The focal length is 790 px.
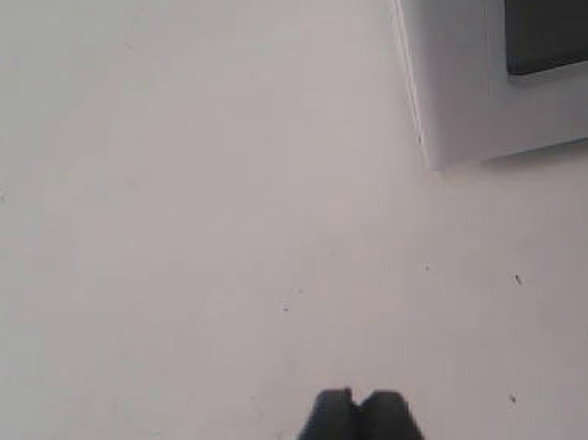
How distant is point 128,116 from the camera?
2.129ft

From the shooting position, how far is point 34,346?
0.53 meters

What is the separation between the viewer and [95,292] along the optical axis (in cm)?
54.5

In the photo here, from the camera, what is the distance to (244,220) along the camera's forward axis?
0.55 m

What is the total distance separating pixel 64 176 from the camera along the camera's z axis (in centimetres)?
62.3

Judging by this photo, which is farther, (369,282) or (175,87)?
(175,87)

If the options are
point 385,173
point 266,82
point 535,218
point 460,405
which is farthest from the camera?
point 266,82

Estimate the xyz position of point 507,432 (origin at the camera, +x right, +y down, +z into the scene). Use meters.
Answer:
(0.114, 0.114, 0.413)

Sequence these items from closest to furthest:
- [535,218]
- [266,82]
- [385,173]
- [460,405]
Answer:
1. [460,405]
2. [535,218]
3. [385,173]
4. [266,82]

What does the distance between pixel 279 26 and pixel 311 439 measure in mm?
603

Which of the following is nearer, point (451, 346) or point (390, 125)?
point (451, 346)

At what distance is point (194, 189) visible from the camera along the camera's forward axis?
580mm

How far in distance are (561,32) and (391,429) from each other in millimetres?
350

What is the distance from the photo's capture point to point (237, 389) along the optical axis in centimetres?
47.1

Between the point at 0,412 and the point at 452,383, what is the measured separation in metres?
0.28

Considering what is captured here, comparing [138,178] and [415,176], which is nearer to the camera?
[415,176]

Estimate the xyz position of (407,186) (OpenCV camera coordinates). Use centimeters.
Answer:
(7.7, -2.3, 53.2)

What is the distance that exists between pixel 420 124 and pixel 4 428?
316 mm

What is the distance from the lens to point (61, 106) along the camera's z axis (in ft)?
2.22

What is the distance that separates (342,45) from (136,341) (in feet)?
0.94

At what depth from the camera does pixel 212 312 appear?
1.671 ft

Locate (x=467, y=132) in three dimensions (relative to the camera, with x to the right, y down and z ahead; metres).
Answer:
(0.106, -0.054, 0.479)

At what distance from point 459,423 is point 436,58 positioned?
0.20 meters
